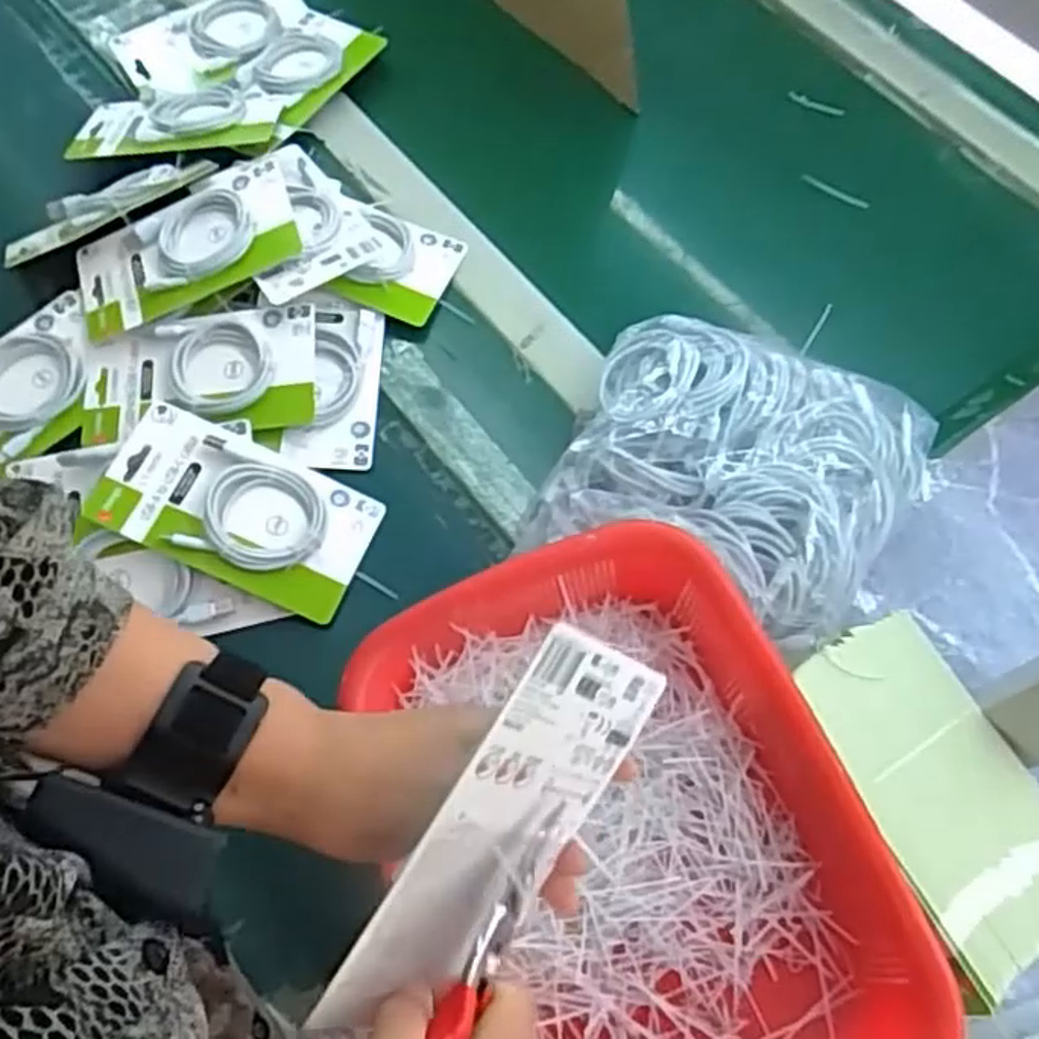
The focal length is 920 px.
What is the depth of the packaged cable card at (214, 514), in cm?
64.3
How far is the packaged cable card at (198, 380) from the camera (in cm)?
69.3
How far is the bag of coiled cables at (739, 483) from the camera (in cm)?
63.2
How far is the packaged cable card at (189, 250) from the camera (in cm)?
71.9
